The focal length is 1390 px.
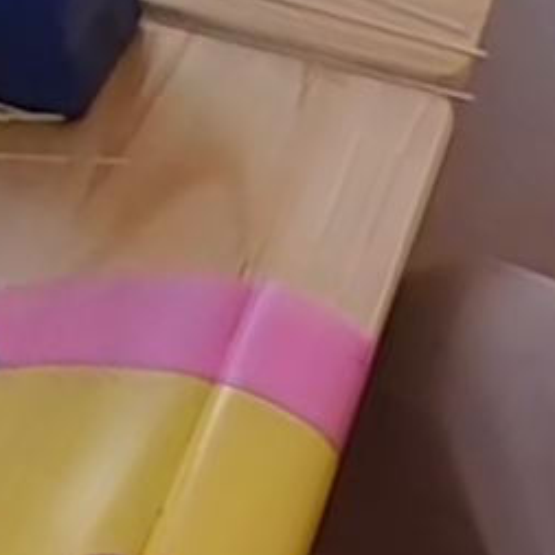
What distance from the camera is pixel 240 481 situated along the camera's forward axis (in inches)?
19.06

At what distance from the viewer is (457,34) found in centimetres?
59.7

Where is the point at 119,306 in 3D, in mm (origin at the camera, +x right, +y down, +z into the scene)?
(-61, 11, 533)

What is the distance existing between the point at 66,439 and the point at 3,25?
171mm

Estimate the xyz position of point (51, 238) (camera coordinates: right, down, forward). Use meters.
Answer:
(-0.095, -0.017, 0.580)

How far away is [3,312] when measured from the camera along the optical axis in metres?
0.532

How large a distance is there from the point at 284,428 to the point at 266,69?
0.178m

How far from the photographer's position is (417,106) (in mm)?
584

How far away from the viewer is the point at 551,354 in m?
0.583

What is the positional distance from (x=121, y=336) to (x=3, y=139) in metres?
0.107

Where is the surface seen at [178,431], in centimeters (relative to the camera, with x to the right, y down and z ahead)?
(-3.5, 5.4, 49.5)

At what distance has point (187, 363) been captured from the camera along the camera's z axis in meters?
0.531

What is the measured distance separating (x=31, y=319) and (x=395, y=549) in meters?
0.215

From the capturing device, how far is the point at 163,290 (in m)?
0.534

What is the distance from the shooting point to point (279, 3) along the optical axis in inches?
24.15

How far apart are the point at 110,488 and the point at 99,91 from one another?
0.579ft

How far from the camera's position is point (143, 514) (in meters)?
0.479
